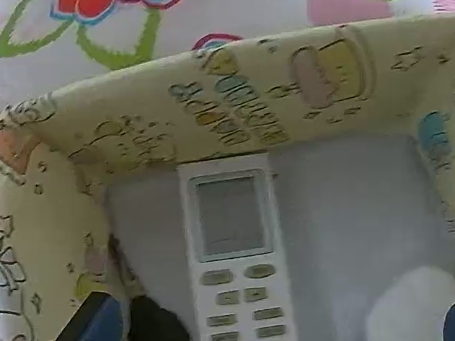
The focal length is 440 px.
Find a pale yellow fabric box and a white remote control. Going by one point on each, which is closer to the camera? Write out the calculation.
Pale yellow fabric box: at (348, 56), depth ≈ 15.6 cm
White remote control: at (240, 272), depth ≈ 19.2 cm
Compare the depths: 15.6 < 19.2
Answer: pale yellow fabric box
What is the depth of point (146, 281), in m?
0.21
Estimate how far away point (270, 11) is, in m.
0.26
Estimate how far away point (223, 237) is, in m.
0.20
